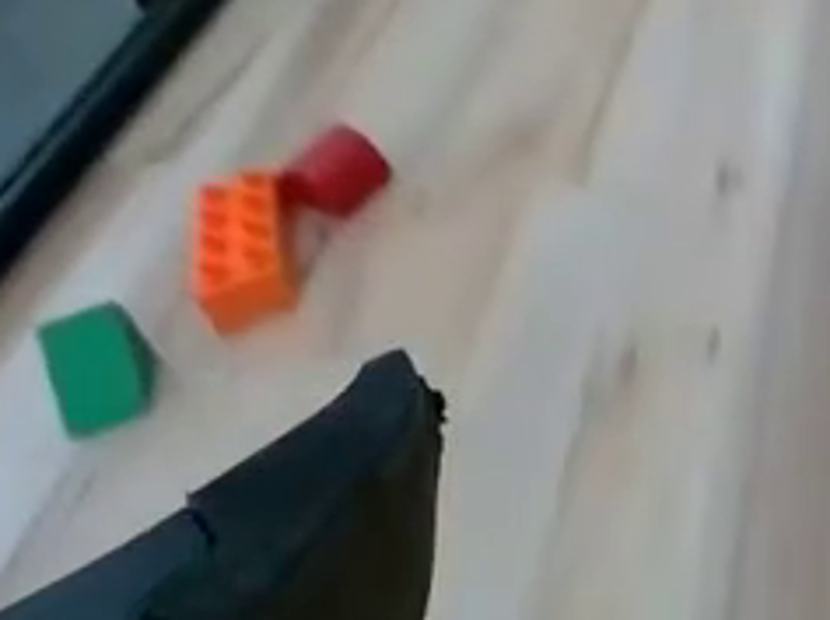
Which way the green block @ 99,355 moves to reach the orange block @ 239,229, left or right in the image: right.
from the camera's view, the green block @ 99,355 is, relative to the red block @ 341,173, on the left.
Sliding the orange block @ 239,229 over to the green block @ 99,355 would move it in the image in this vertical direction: down.
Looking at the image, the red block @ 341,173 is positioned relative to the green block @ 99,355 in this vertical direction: up.
